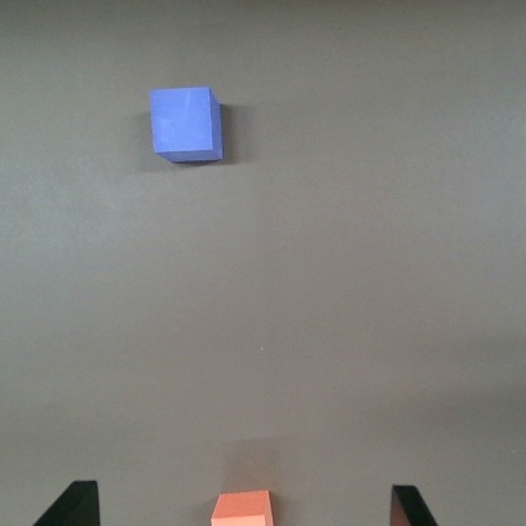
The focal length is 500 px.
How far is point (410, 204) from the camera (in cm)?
55.3
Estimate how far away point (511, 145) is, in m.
0.540
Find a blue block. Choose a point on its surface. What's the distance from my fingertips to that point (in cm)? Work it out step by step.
Where the fingertips would meet: pixel (249, 494), depth ≈ 16.4 cm
Blue block: pixel (185, 115), depth ≈ 49.1 cm
Forward = object depth − fingertip depth = 49.1 − 16.4 = 32.7 cm
Right of the fingertips ≈ -8.5 cm
Down from the fingertips ≈ -25.3 cm
Straight-line distance = √(forward² + right² + down²) = √(32.7² + (-8.5)² + (-25.3)²) = 42.2 cm
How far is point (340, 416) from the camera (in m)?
0.588
